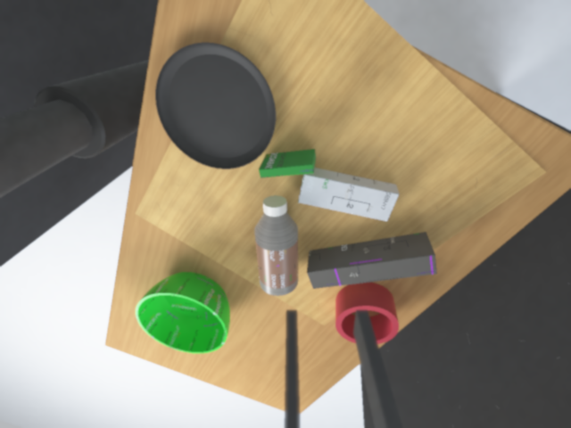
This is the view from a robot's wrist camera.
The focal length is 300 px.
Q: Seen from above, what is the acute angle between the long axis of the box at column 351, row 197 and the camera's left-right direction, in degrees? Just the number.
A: 9
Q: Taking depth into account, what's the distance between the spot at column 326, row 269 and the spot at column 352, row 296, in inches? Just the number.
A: 3.3
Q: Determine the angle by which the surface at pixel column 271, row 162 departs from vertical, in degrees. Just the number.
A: 0
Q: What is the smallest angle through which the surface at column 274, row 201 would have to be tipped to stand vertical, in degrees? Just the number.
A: 0
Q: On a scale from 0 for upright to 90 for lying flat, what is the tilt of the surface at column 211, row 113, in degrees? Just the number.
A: 90
